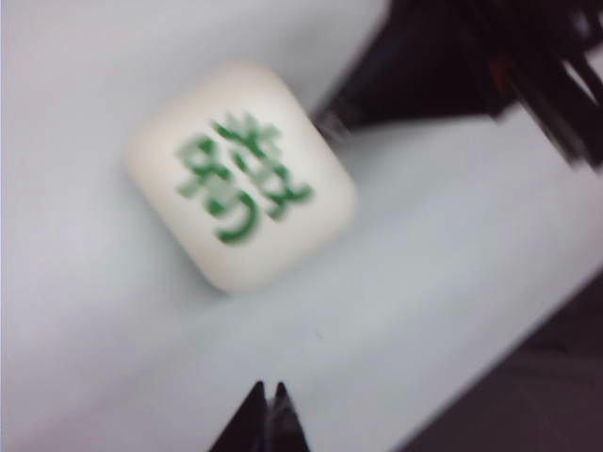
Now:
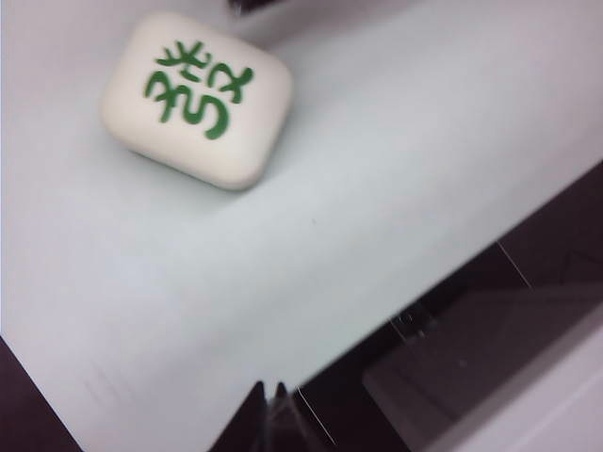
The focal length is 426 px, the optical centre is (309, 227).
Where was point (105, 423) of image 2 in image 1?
out of view
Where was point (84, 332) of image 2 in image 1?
out of view
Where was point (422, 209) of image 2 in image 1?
[438, 320]
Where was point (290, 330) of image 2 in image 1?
out of view
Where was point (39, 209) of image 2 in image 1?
out of view
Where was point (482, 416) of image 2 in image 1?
out of view
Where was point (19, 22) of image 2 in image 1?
out of view
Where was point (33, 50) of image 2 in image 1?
out of view
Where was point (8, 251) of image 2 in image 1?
out of view
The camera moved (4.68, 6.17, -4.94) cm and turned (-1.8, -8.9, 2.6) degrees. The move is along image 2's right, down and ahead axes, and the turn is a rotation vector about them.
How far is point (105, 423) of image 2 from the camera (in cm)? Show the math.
Match in image 1: out of view, so can't triangulate
Depth: about 27.9 cm
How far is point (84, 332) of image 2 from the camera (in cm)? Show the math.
Match in image 1: out of view, so can't triangulate
Depth: about 28.1 cm
